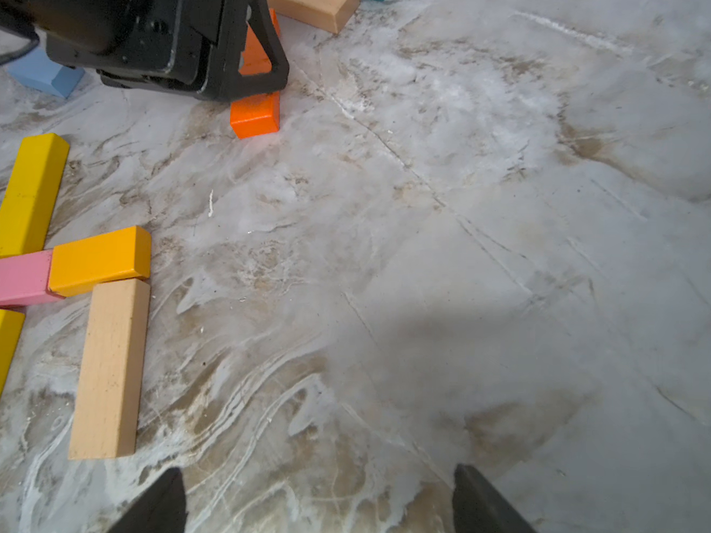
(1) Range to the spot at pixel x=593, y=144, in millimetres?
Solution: ~206 millimetres
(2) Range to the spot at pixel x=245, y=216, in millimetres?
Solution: ~219 millimetres
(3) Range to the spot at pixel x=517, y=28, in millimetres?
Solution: ~238 millimetres
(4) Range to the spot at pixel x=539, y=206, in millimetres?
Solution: ~198 millimetres
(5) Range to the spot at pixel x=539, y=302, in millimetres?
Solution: ~182 millimetres
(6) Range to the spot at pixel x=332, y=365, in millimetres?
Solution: ~184 millimetres
